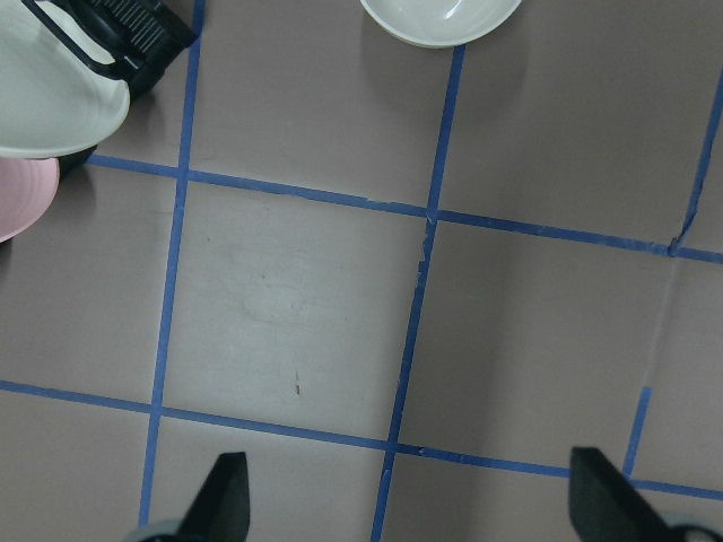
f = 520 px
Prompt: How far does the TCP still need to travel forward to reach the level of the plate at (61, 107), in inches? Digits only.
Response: 12

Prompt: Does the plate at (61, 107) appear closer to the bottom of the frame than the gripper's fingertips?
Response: no

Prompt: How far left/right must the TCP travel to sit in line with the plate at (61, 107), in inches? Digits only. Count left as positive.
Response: +11

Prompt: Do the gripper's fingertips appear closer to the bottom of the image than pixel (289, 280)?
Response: yes

